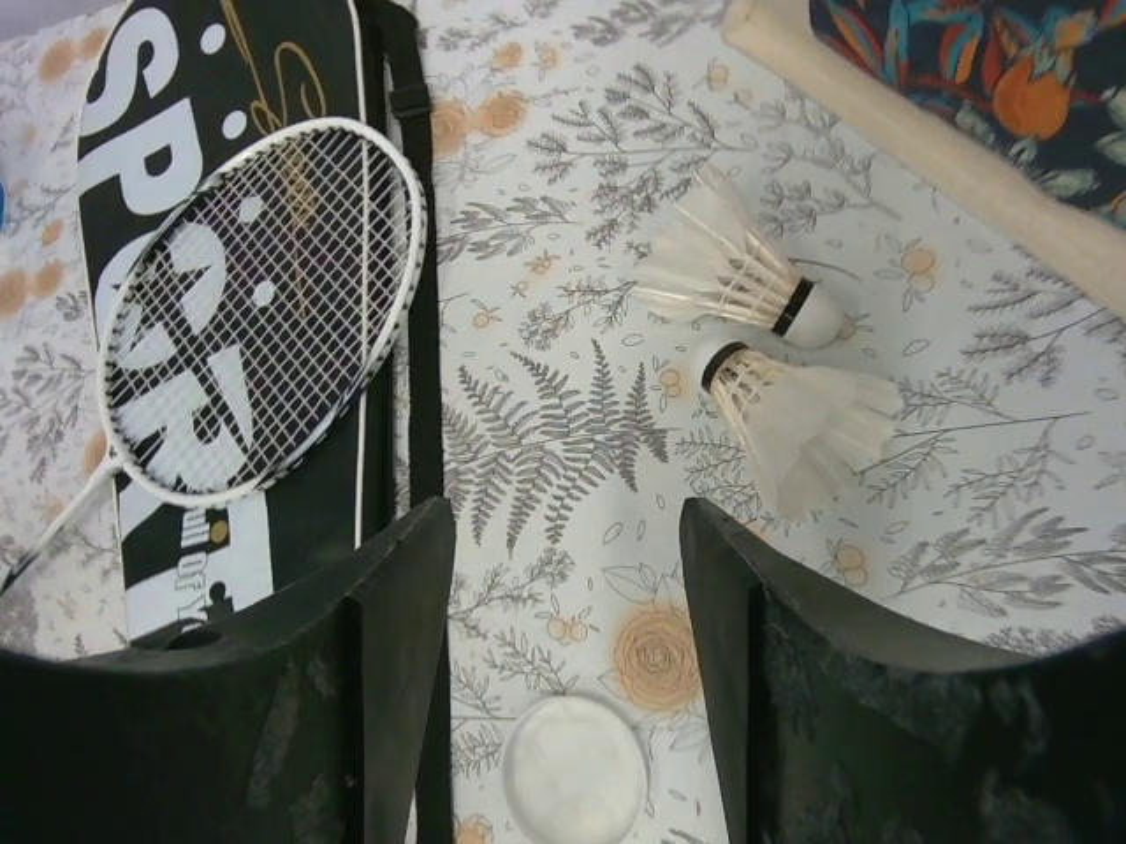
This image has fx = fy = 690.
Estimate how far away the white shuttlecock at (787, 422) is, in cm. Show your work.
Real size ~ 6.0 cm
Endpoints: (765, 508), (801, 368)
Size in the image = sqrt((801 - 765)**2 + (508 - 368)**2) = 145 px
Depth = focal length * real size / size in the image = 690 * 6.0 / 145 = 28.6 cm
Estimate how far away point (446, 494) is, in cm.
34.4
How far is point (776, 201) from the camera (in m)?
0.32
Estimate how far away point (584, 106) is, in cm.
36.8
